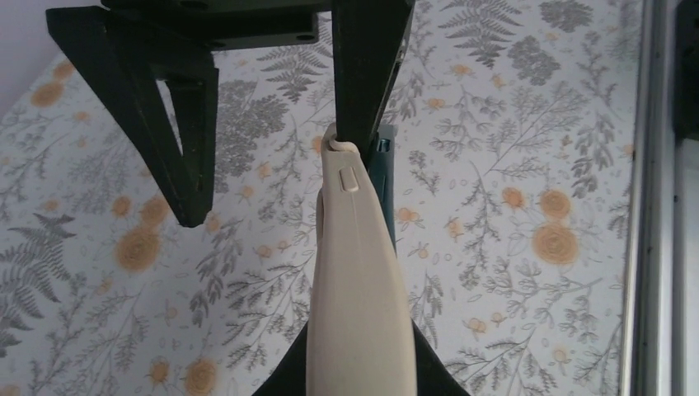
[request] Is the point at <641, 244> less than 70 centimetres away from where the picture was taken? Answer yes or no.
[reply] Yes
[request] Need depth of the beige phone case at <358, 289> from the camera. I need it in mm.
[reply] 59 millimetres
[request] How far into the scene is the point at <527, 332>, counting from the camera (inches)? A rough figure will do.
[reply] 12 inches
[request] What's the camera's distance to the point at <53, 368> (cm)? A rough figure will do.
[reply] 31 centimetres
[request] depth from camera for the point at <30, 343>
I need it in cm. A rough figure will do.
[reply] 32 centimetres
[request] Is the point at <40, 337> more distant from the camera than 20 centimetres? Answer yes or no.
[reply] Yes
